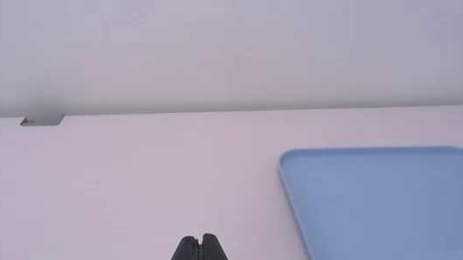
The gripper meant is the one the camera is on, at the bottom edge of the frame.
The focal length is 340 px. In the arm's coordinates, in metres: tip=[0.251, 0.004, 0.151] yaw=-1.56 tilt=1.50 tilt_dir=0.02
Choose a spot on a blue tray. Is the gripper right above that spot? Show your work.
Blue tray: at (385, 216)
Going straight down, the gripper lands: below the image
Offset right in the image ~ 0.191 m
Offset up in the image ~ 0.201 m
Image right, in the arm's axes = (cos(yaw), sin(yaw)) = (cos(-1.56), sin(-1.56)) = (0.011, -1.000)
Image up, in the arm's axes = (-sin(yaw), cos(yaw)) = (1.000, 0.011)
Move = offset right * image right + offset up * image up = 0.191 * (0.011, -1.000) + 0.201 * (1.000, 0.011) = (0.203, -0.189) m
Target = tip + move = (0.251, 0.004) + (0.203, -0.189) = (0.454, -0.185) m
Length of the move = sqrt(0.203**2 + (-0.189)**2) = 0.277 m
Lined up (within 0.02 m)? 0.277 >= 0.02, so no
